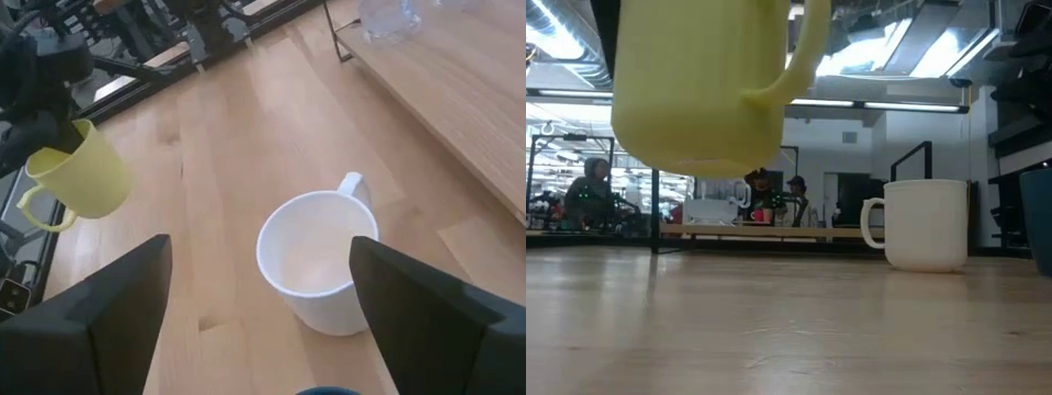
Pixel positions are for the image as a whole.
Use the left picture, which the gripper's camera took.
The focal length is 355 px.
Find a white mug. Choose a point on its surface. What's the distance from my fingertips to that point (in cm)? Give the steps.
Where the fingertips would meet: at (265, 255), depth ≈ 10.9 cm
White mug: at (315, 257), depth ≈ 30.5 cm
Forward = object depth − fingertip depth = 30.5 − 10.9 = 19.6 cm
Right of the fingertips ≈ 6.2 cm
Down from the fingertips ≈ 3.6 cm
Total distance = √(forward² + right² + down²) = √(19.6² + 6.2² + 3.6²) = 20.9 cm
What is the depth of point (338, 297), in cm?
22.6
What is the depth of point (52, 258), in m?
0.532
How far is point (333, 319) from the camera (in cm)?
25.8
